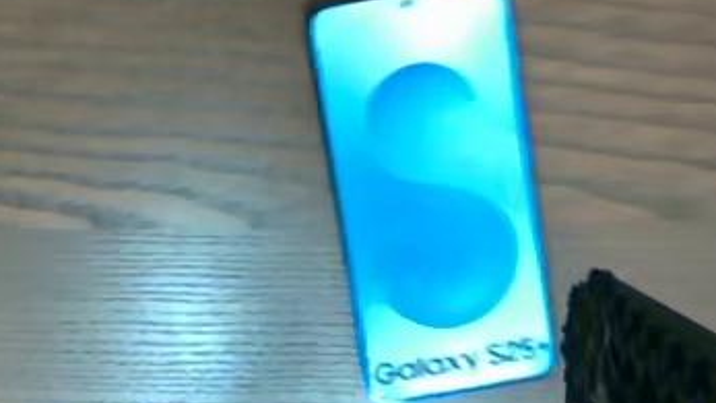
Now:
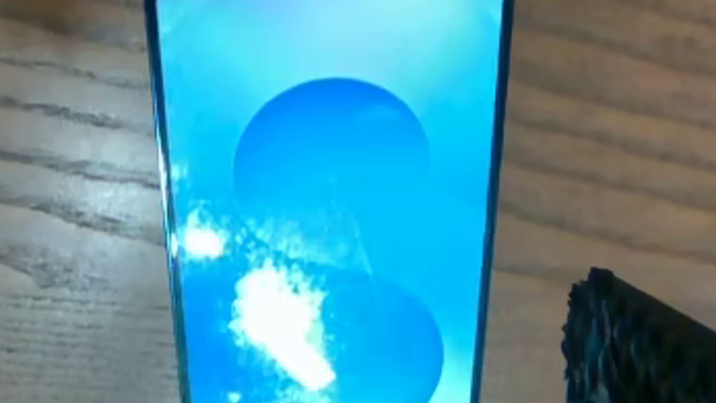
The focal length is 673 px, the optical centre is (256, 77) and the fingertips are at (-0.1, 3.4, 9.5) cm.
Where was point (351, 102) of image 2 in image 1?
[428, 77]
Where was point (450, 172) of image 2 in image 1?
[495, 113]
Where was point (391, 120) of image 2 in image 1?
[451, 85]
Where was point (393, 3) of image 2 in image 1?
[443, 15]
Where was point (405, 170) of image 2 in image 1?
[464, 115]
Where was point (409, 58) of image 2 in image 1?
[458, 47]
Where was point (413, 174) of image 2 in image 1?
[469, 117]
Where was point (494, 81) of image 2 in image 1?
[510, 53]
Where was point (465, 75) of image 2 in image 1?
[492, 53]
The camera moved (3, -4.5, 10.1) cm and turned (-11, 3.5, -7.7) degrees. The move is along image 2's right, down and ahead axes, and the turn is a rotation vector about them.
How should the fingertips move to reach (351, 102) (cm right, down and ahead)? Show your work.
In image 1: (428, 77)
Lens distortion: small
With the camera's turn undone = (428, 77) rotated by (11, -3.5, 7.7) degrees = (394, -32)
Disparity in y = -32 - 102 = -134 px
Pixels from centre = -32 - 77 = -109 px
Depth = (focal length * move down - pixels from centre * move ahead) / disparity = (673 * (-4.5) - (-109) * 10.1) / (-134) = (-3028.5 - (-1100.9)) / (-134) = -1927.6 / (-134) = 14.4 cm
Right of the camera = (x - centre x) * depth / focal length = (351 - 256) * 14.4 / 673 = 2.0 cm
Down from the camera = (y - centre y) * depth / focal length = (102 - 77) * 14.4 / 673 = 0.5 cm
From the fingertips = (right, down, depth) - fingertips = (2.0, 0.5, 14.4) - (-0.1, 3.4, 9.5) = (2.1, -2.9, 4.9) cm
Would the fingertips close on that exact spot? no
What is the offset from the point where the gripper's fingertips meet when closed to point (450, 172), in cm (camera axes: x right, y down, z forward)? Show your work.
In image 1: (495, 113)
Lens distortion: small
With the camera's turn undone = (495, 113) rotated by (11, -3.5, 7.7) degrees = (452, 13)
Disparity in y = 13 - 172 = -159 px
Pixels from centre = 13 - 77 = -64 px
Depth = (focal length * move down - pixels from centre * move ahead) / disparity = (673 * (-4.5) - (-64) * 10.1) / (-159) = (-3028.5 - (-646.4)) / (-159) = -2382.1 / (-159) = 15.0 cm
Right of the camera = (x - centre x) * depth / focal length = (450 - 256) * 15.0 / 673 = 4.3 cm
Down from the camera = (y - centre y) * depth / focal length = (172 - 77) * 15.0 / 673 = 2.1 cm
From the fingertips = (right, down, depth) - fingertips = (4.3, 2.1, 15.0) - (-0.1, 3.4, 9.5) = (4.4, -1.3, 5.5) cm
Would the fingertips close on that exact spot? no
